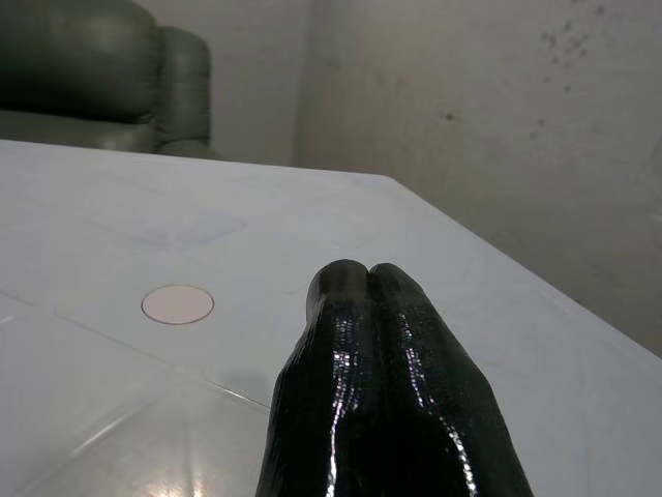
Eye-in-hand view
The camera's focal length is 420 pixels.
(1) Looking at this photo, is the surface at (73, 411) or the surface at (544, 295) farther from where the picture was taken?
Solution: the surface at (544, 295)
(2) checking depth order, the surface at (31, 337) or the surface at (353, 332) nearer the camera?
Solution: the surface at (353, 332)
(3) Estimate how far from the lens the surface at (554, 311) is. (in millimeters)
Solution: 393mm
